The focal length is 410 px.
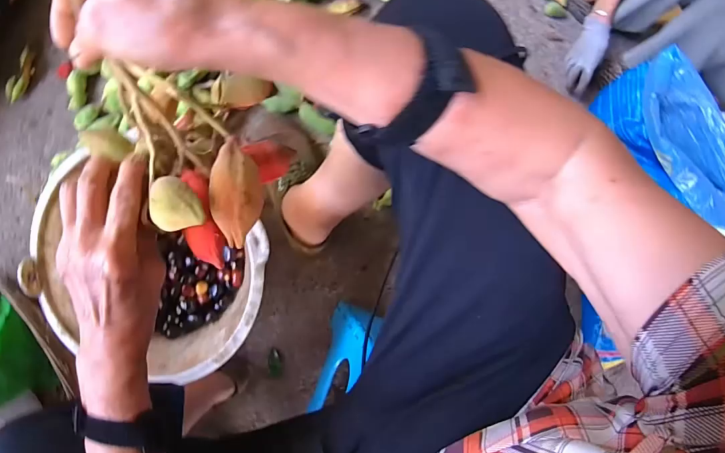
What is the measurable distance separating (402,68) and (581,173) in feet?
0.402

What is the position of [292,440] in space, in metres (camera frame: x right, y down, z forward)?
(-0.060, 0.207, 0.351)

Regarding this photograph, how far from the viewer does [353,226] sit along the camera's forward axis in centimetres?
74.6

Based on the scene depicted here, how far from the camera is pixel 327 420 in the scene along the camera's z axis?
35.1 centimetres

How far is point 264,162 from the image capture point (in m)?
0.302

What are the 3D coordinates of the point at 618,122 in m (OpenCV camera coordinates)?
(0.507, -0.178, 0.675)

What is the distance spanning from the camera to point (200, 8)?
0.148m

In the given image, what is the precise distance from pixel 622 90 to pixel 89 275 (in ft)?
2.907

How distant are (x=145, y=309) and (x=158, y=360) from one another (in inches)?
12.17

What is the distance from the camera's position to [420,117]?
0.209 meters

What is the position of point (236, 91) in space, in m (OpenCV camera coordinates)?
(-0.083, -0.089, 0.254)

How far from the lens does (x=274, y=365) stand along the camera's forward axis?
0.692 meters

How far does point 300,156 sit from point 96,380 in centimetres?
49.9

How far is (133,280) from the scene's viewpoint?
23.2cm

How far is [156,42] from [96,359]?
21.5 centimetres

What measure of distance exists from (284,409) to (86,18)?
733 millimetres

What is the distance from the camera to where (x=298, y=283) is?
0.731 meters

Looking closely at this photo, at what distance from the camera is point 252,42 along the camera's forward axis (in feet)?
0.533
